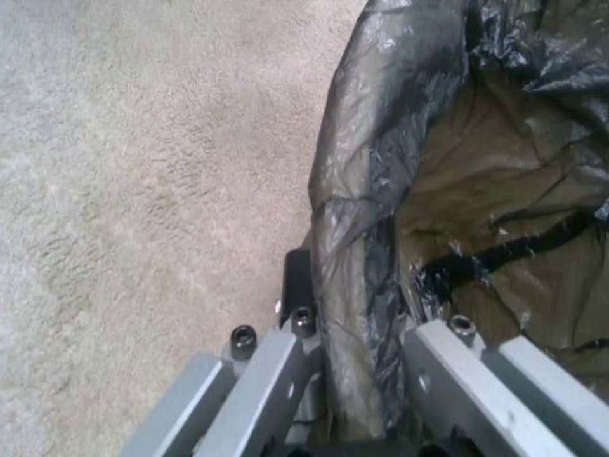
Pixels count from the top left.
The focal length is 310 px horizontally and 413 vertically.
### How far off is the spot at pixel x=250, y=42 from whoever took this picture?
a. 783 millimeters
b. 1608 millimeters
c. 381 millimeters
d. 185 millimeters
c

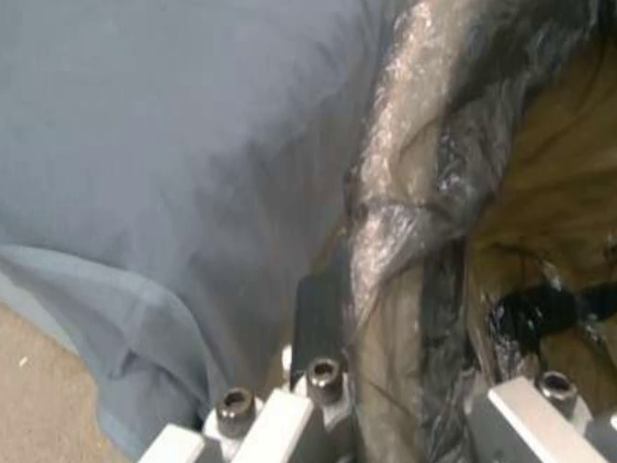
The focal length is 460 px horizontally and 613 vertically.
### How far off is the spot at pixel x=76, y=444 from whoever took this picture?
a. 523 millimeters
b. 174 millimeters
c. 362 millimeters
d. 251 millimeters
a

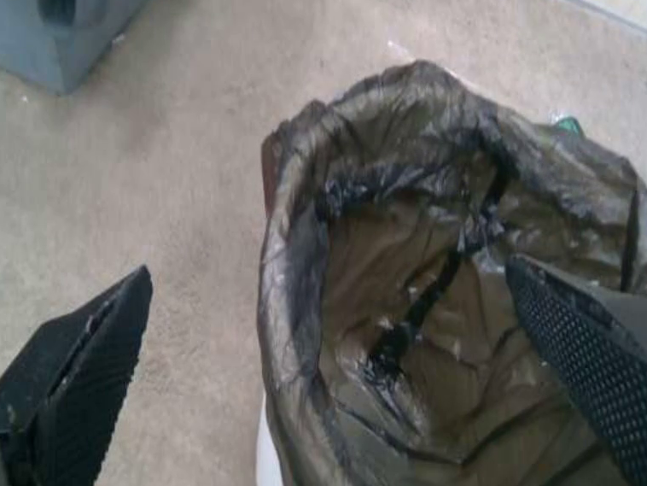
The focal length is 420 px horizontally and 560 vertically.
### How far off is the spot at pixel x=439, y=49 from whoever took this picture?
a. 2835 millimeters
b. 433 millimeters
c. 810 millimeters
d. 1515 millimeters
c

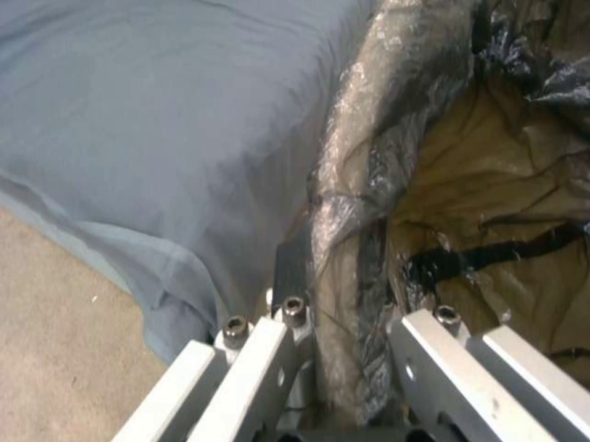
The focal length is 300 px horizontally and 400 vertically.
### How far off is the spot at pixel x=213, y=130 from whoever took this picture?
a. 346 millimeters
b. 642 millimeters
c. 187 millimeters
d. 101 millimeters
a

